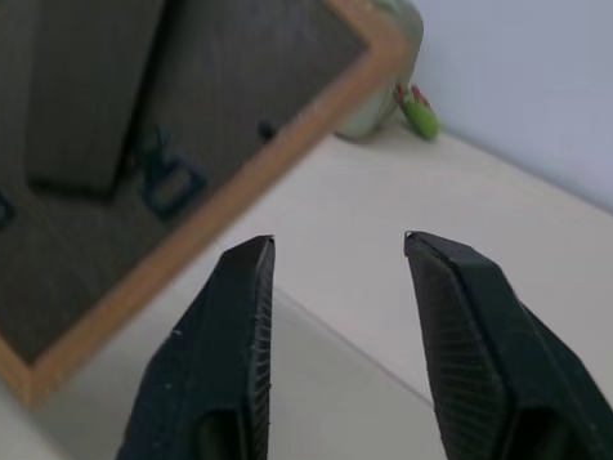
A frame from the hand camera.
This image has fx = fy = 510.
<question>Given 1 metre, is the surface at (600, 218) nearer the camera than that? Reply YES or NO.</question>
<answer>YES</answer>
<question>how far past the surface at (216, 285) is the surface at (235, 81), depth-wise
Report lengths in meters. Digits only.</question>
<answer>0.104</answer>
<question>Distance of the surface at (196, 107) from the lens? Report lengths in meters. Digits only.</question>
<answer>0.182</answer>
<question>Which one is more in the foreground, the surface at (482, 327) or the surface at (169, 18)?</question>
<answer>surface at (482, 327)</answer>
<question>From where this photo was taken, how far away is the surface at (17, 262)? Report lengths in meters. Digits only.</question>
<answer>0.185</answer>
